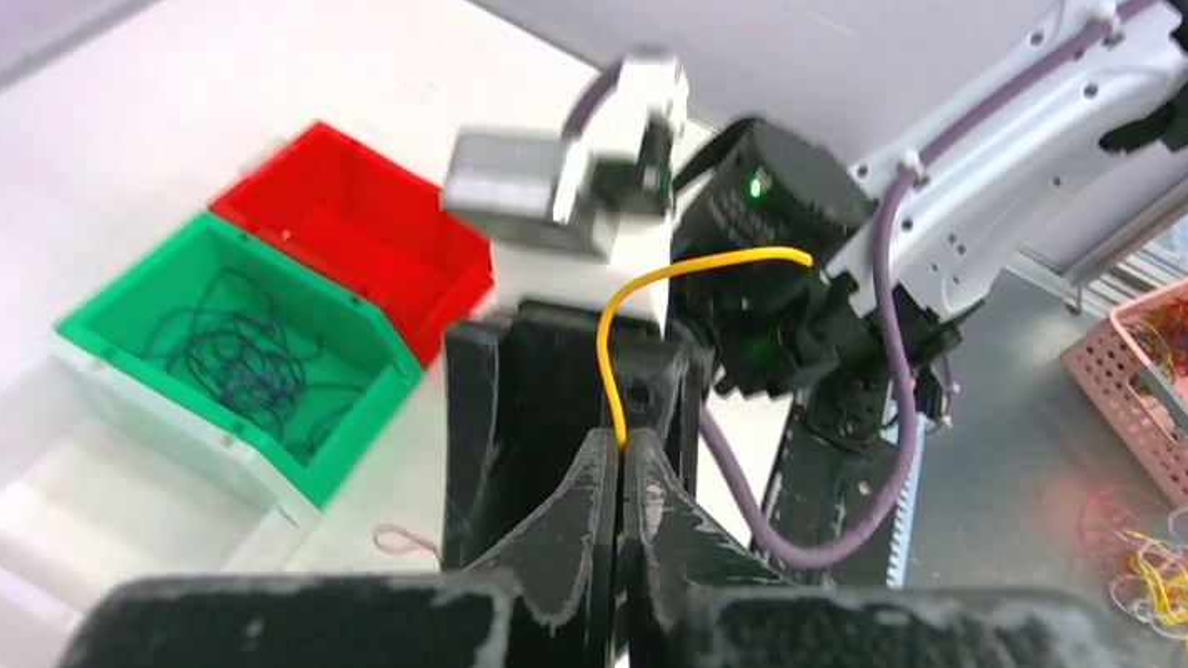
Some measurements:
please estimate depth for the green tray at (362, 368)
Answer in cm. 53.6 centimeters
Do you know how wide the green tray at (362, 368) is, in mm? 119 millimeters
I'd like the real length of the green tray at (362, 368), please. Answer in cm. 18.3 centimeters
